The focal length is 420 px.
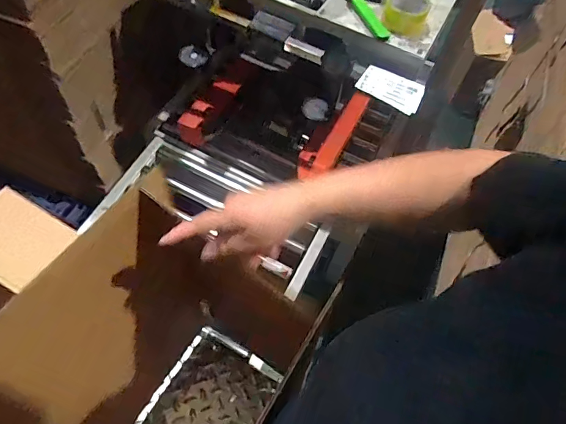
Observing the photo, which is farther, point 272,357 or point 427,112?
point 427,112

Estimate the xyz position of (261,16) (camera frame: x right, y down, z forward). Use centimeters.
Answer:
(-4.8, -43.7, 91.8)

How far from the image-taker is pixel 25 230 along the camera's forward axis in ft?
2.489

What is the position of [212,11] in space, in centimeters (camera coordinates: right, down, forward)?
(-15.9, -45.3, 93.1)

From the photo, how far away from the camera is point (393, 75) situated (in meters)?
0.875

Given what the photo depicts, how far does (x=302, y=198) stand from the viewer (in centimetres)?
45.3

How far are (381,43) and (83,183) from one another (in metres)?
1.234

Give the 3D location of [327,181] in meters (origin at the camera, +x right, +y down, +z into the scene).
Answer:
(0.049, -0.035, 0.459)

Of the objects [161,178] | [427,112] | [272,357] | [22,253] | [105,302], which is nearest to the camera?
[161,178]

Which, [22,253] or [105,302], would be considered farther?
[22,253]

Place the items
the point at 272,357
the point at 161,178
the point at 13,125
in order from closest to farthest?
1. the point at 161,178
2. the point at 272,357
3. the point at 13,125

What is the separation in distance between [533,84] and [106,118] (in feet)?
4.452

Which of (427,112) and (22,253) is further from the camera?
(427,112)

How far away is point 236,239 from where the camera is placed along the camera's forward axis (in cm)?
45.3

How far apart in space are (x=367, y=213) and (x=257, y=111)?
94.4 cm

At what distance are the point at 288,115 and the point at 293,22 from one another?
0.429 metres

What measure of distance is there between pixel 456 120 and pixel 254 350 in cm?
152.9

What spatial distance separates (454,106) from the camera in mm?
1900

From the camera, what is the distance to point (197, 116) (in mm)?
1187

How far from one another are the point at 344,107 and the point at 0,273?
0.774 m

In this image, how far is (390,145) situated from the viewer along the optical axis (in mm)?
1215

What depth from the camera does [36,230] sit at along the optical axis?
2.496 feet

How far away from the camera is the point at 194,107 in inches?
46.98
